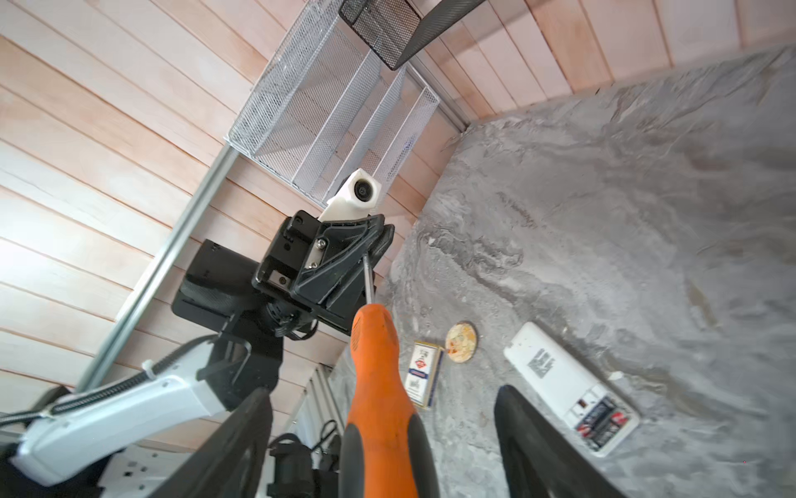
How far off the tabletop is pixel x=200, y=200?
It's 42.1 centimetres up.
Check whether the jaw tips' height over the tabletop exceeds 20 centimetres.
yes
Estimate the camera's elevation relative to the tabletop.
The camera is at 35.7 centimetres.
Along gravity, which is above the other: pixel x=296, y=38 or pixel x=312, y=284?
Pixel x=296, y=38 is higher.
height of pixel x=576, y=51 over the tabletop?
Its height is 5.3 centimetres.
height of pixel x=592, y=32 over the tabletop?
It's 7.1 centimetres up.
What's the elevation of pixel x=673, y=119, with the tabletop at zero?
It's 0.0 centimetres up.
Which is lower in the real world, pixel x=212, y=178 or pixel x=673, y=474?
It's pixel x=673, y=474.
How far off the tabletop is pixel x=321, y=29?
Its height is 39.1 centimetres.
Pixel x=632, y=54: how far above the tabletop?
Its height is 1.7 centimetres.
